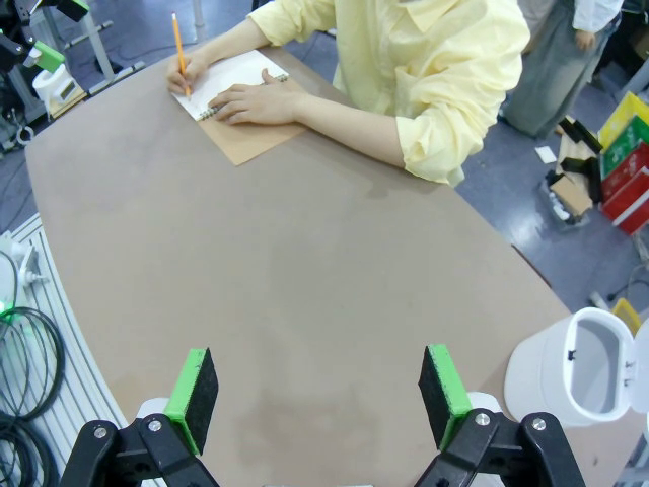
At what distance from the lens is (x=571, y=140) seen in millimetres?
2014

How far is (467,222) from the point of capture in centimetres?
55.3

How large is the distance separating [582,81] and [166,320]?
2210 mm

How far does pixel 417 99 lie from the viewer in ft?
1.848

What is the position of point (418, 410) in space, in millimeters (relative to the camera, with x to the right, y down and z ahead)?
(117, 197, 423)

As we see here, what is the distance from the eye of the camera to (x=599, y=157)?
1.932 metres

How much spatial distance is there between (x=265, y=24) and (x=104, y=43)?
254.2cm

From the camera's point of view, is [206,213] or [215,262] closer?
[215,262]

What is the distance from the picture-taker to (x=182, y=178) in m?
0.552

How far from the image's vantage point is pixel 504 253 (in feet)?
1.748

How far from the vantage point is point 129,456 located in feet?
0.247

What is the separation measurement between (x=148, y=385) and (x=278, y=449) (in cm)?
18.2

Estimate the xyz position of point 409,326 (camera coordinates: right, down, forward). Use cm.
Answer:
(11.1, 9.7, 47.2)

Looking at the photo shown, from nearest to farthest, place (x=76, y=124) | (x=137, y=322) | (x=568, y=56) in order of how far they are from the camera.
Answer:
(x=137, y=322) < (x=76, y=124) < (x=568, y=56)

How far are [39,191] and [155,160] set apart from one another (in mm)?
247

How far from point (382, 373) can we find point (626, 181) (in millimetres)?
2047

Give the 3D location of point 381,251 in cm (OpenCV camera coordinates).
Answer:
(8.1, -0.2, 51.9)

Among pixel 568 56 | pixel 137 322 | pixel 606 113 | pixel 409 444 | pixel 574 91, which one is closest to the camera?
pixel 409 444

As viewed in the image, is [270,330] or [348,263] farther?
[348,263]

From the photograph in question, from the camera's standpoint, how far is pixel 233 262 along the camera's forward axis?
0.495 m

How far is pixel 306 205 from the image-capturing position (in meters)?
0.544

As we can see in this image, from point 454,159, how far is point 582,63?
1.623 m

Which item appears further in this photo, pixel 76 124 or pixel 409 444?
pixel 76 124
